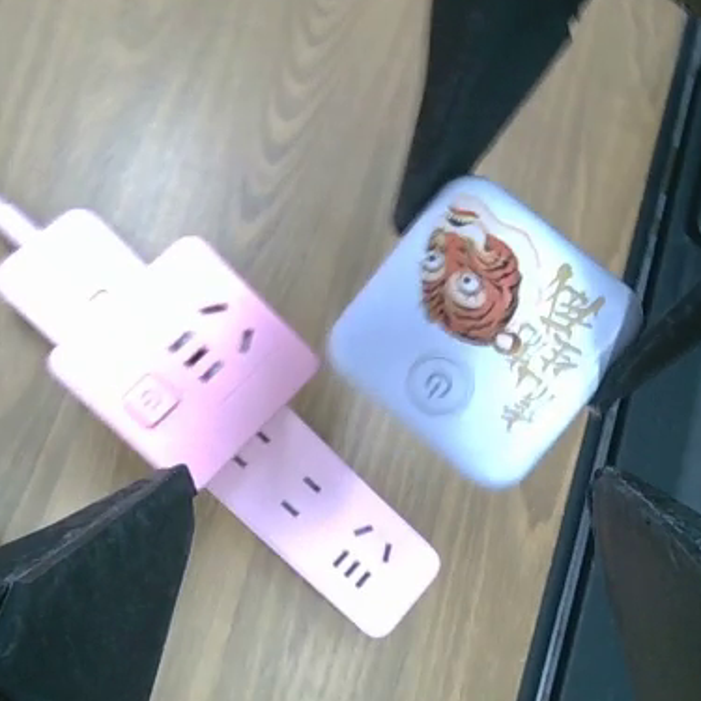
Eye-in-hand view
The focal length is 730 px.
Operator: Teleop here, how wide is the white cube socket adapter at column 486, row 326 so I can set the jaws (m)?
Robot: 0.054 meters.
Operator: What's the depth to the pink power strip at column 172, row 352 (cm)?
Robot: 22.1 centimeters.
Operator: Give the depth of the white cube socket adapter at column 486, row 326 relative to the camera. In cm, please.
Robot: 16.4 centimeters.
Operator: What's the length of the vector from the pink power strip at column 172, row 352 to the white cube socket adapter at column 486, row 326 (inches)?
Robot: 4.2 inches.
